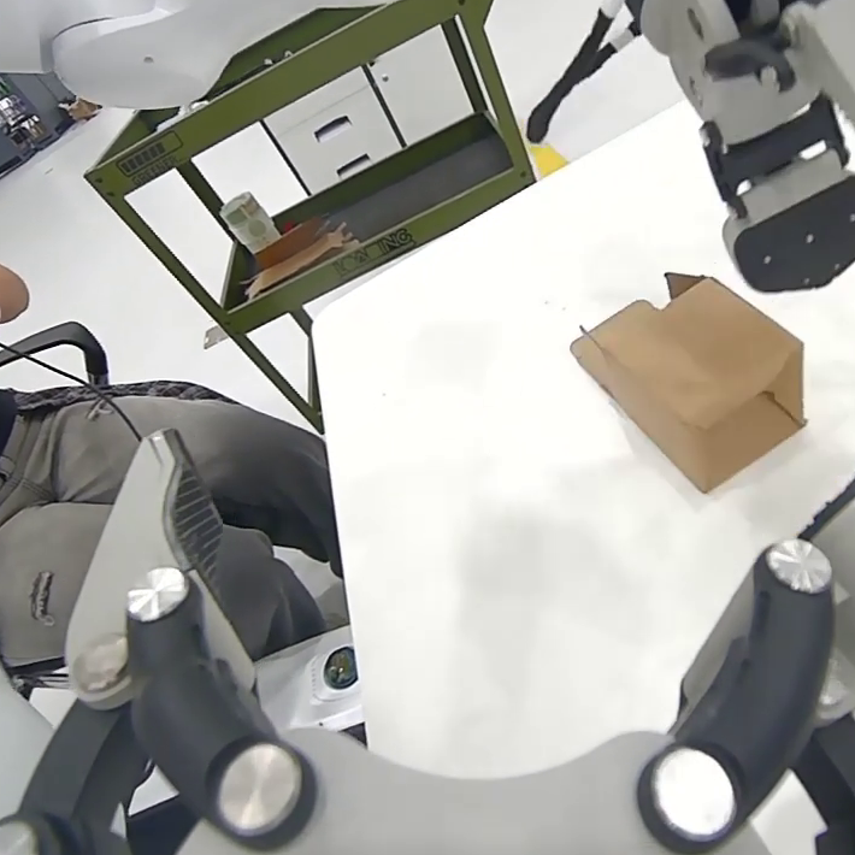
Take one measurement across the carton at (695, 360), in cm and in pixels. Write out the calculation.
True size ≈ 12.6 cm
Opposite edges: (639, 301), (776, 445)
Size in pixels = √((776 - 639)² + (445 - 301)²) = 199 px
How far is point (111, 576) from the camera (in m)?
0.091
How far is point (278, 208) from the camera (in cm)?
232.9
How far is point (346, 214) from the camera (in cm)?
122.0
